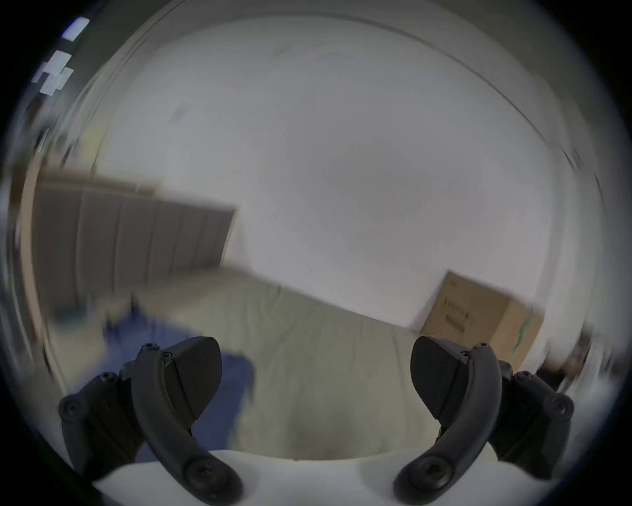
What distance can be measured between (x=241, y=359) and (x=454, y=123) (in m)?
1.89

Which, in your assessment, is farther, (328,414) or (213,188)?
(213,188)

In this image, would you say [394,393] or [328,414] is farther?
[394,393]

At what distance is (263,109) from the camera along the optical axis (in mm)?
1085

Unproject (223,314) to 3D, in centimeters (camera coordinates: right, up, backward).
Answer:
(-36.3, -23.4, -65.0)

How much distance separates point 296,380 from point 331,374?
13.0 centimetres

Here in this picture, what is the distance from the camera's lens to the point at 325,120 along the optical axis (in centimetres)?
105.7

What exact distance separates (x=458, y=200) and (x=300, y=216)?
42.78 inches

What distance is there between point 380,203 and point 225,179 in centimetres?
106.0

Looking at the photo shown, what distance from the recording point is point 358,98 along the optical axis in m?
1.01

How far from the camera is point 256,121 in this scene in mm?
1098

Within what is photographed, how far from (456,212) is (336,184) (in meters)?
0.84

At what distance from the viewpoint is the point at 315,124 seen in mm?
1066

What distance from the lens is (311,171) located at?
3.618ft

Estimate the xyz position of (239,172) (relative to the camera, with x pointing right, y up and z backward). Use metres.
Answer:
(-0.532, 0.562, -1.145)

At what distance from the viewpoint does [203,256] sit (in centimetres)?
86.9

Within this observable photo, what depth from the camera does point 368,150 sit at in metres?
1.05

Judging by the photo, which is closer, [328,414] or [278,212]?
[328,414]

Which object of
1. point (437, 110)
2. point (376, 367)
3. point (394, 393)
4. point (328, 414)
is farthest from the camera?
point (437, 110)

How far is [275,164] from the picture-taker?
1.12 metres

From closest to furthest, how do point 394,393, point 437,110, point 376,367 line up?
point 394,393
point 376,367
point 437,110

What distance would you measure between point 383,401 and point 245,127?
1692 mm

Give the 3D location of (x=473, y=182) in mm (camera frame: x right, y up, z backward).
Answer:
(1137, 516, -978)
